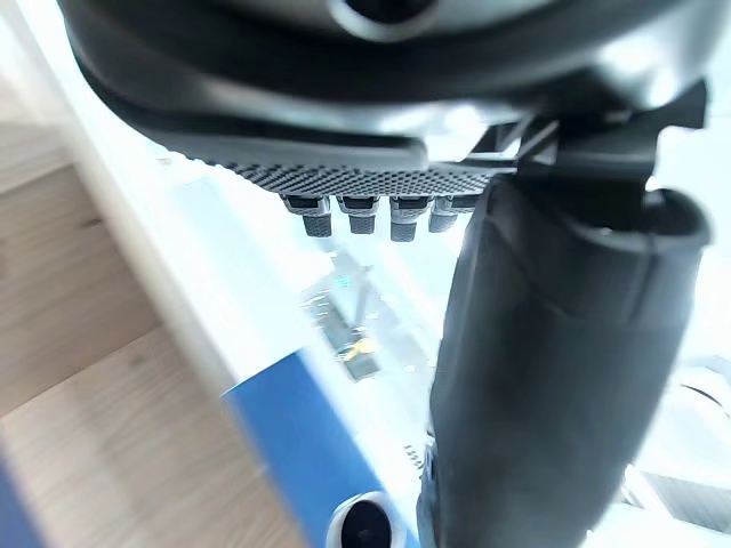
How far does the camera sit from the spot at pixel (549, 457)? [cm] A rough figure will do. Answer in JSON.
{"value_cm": 6}
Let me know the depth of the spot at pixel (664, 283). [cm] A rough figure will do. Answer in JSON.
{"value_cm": 4}
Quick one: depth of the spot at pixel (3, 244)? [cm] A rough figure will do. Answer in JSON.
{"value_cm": 23}
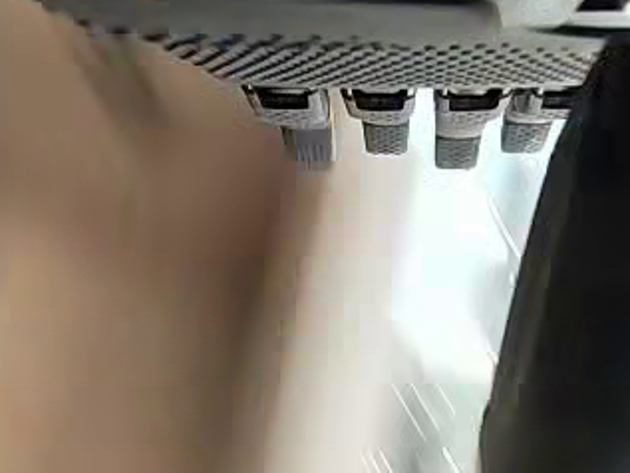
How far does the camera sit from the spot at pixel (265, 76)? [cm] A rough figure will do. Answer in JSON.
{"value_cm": 9}
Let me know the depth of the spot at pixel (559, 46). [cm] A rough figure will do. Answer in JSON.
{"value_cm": 6}
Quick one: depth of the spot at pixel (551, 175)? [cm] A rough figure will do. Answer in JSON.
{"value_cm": 6}
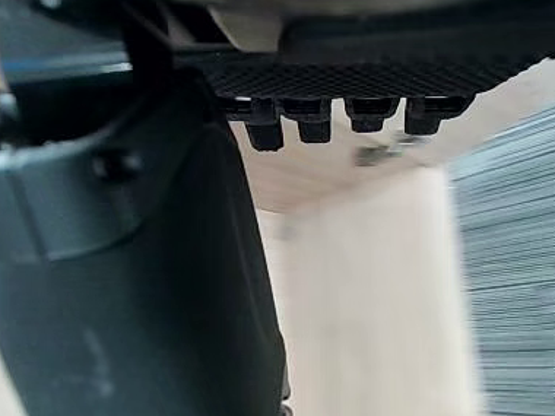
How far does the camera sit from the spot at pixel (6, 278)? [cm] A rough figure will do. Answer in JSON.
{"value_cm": 5}
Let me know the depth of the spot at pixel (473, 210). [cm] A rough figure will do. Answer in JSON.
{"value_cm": 68}
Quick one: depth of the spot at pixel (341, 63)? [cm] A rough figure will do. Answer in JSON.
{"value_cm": 6}
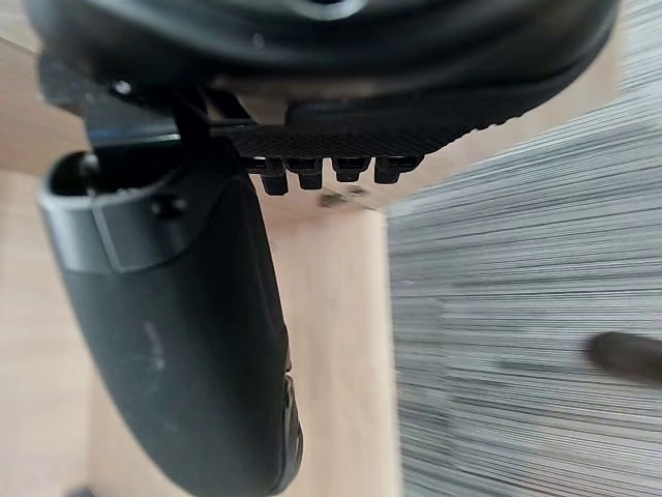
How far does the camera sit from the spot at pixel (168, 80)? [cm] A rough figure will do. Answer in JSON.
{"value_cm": 5}
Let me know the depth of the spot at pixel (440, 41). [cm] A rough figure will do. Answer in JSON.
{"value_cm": 4}
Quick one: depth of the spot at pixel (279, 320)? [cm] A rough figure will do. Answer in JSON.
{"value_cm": 7}
